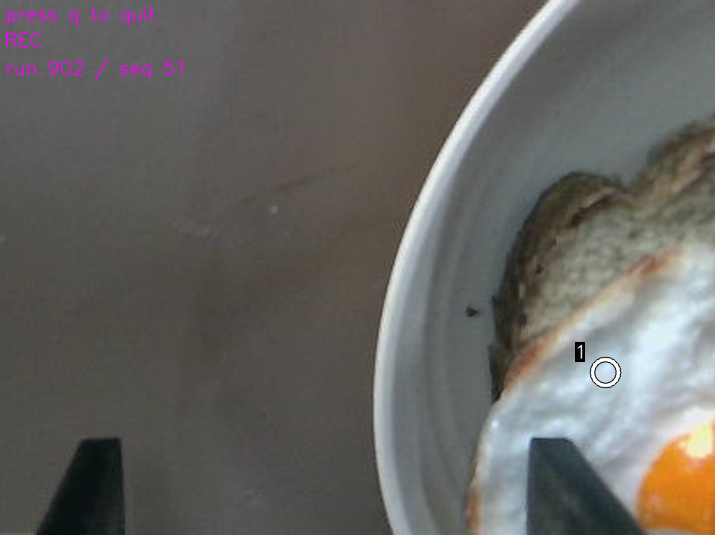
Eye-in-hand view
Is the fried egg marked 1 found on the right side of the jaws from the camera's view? yes
